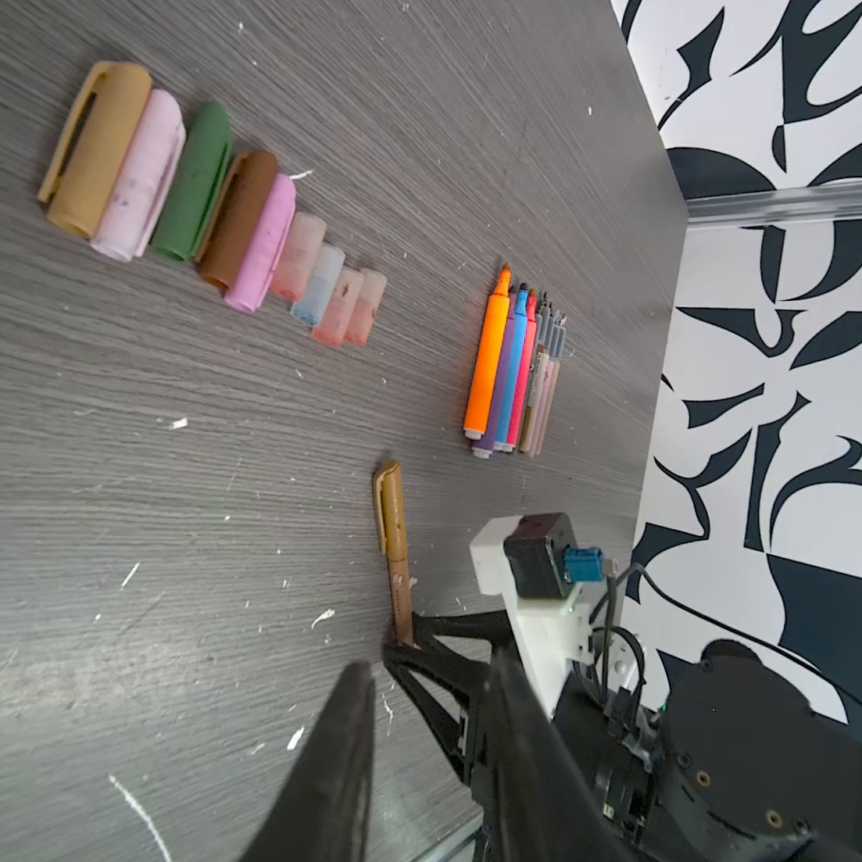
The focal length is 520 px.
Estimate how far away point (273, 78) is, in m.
0.23
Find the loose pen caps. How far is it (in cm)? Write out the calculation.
Location: (212, 200)
Edges: (173, 258), (220, 104)
Size in the image = √((220 − 173)² + (258 − 104)²) = 161 px
Real size ≈ 6.1 cm
Distance from the camera = focal length × real size ÷ size in the image = 520 × 6.1 ÷ 161 = 19.7 cm
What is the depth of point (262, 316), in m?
0.24
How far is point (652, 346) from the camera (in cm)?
73.6
